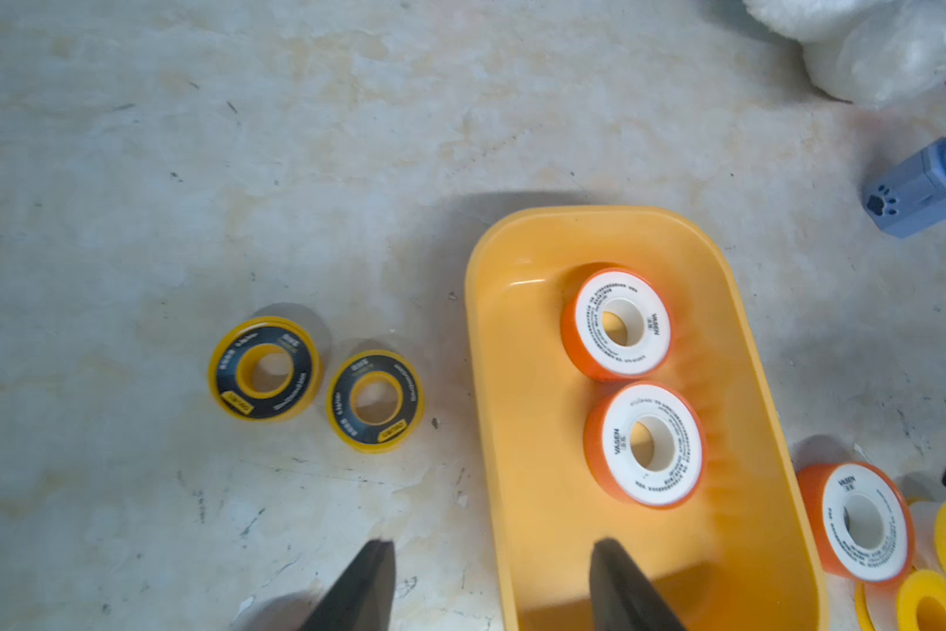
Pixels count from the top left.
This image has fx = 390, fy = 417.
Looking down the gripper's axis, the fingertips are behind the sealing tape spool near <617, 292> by 18.2 centimeters.
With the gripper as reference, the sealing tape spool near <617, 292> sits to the right.
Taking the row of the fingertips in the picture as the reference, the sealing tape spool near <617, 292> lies above it.
